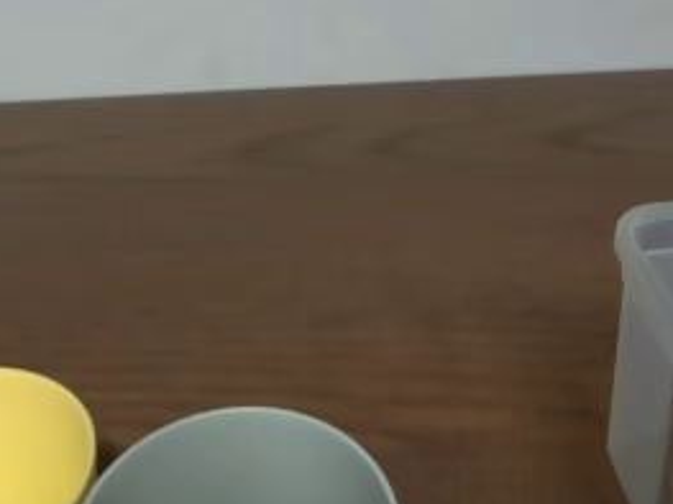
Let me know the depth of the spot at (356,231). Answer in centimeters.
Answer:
Looking through the camera, the spot at (356,231) is about 44.8 centimeters away.
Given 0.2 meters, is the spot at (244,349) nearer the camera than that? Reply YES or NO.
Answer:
NO
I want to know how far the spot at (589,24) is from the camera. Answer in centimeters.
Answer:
Seen from the camera, the spot at (589,24) lies at a depth of 57.3 centimeters.
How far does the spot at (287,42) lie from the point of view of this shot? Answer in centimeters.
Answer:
In this image, the depth of the spot at (287,42) is roughly 56.3 centimeters.
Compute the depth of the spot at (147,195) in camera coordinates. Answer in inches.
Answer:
Relative to the camera, the spot at (147,195) sits at a depth of 19.0 inches.
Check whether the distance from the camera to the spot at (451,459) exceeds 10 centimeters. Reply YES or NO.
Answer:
YES
